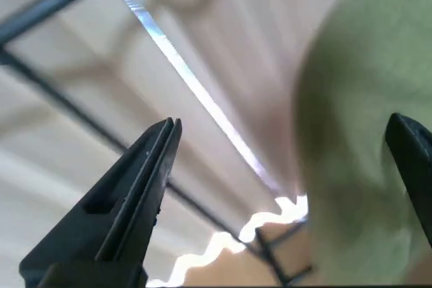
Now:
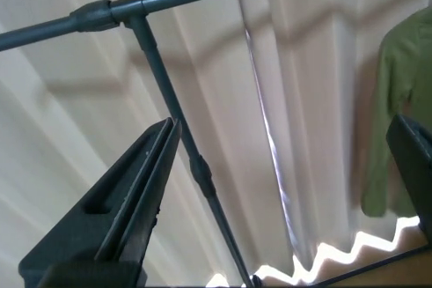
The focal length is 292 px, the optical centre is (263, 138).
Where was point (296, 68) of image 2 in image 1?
[211, 33]
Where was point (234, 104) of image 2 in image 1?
[161, 89]
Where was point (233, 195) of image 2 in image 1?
[201, 168]
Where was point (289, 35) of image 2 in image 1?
[190, 3]
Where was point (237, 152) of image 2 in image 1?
[187, 131]
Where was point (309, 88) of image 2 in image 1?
[230, 49]
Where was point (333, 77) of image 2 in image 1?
[249, 33]
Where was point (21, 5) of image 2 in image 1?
out of view
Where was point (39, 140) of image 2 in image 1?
out of view
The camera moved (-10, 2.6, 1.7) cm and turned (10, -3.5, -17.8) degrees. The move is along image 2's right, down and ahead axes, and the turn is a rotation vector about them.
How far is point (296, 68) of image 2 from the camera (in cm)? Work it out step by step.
Match in image 1: (211, 33)
Lens distortion: small
Corrected for the turn = (211, 33) rotated by (-10, 3.5, 17.8) degrees = (256, 80)
Parallax in x = 256 - 296 = -40 px
Pixels from centre = 256 - 263 = -7 px
Depth = (focal length * move right - pixels from centre * move ahead) / parallax = (292 * (-10) - (-7) * 1.7) / (-40) = (-2920 - (-11.9)) / (-40) = -2908.1 / (-40) = 72.7 cm
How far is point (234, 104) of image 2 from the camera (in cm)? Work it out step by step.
Match in image 1: (161, 89)
Lens distortion: small
Corrected for the turn = (161, 89) rotated by (-10, 3.5, 17.8) degrees = (194, 115)
Parallax in x = 194 - 234 = -40 px
Pixels from centre = 194 - 263 = -69 px
Depth = (focal length * move right - pixels from centre * move ahead) / parallax = (292 * (-10) - (-69) * 1.7) / (-40) = (-2920 - (-117.3)) / (-40) = -2802.7 / (-40) = 70.1 cm
